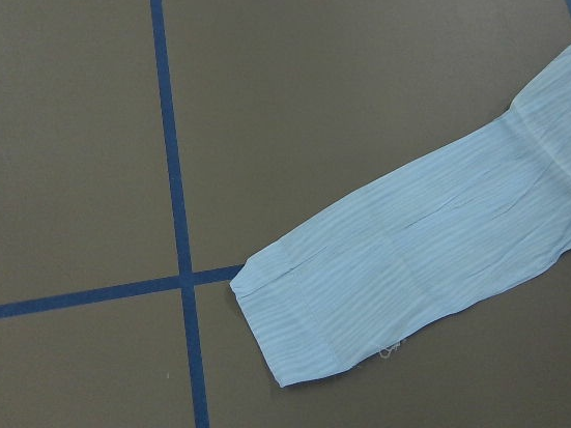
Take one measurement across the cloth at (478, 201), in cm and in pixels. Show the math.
Real size ≈ 13.2 cm
Edge pixels: (441, 148), (531, 276)
Apparent size = √((531 − 441)² + (276 − 148)²) = 156 px
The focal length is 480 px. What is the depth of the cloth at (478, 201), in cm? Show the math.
Distance = focal length × real size / apparent size = 480 × 13.2 / 156 = 40.6 cm
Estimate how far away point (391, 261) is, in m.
0.40
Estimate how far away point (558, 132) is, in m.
0.44
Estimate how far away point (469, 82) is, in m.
0.45
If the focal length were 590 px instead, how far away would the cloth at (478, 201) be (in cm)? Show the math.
Distance = focal length × real size / apparent size = 590 × 13.2 / 156 = 49.9 cm
